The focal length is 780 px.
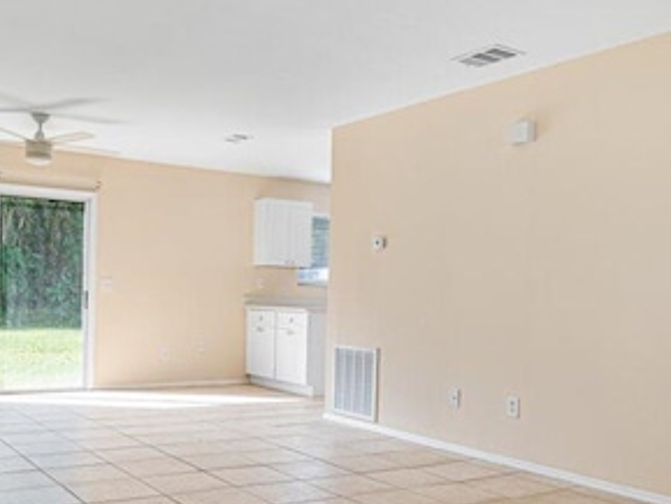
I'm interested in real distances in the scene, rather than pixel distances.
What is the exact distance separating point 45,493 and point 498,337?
9.09 feet

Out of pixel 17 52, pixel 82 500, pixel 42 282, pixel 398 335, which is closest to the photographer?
pixel 82 500

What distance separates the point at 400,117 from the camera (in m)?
5.75

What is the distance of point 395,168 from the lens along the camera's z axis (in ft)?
19.0

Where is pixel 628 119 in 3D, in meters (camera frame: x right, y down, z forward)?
(1.52, -0.68, 4.25)

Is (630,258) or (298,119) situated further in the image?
(298,119)

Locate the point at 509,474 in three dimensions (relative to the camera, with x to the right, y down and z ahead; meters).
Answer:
(1.00, 1.30, 4.48)

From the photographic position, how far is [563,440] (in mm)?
4409

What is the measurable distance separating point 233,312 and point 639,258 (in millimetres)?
5428

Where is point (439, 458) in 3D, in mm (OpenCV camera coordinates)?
(657, 1313, 4877)

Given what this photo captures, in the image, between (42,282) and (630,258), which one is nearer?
(630,258)

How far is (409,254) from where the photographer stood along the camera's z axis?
5596mm

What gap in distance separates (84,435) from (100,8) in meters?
2.84

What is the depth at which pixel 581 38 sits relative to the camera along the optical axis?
166 inches

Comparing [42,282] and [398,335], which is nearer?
[398,335]

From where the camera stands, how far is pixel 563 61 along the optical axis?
15.0ft

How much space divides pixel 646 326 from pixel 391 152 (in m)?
2.40

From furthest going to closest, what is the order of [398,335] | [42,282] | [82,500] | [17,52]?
[42,282], [398,335], [17,52], [82,500]

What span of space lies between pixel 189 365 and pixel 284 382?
44.1 inches

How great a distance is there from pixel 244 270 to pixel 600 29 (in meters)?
5.52

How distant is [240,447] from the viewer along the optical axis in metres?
5.01

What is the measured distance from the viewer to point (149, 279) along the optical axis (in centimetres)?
815

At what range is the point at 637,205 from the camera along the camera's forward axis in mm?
4168
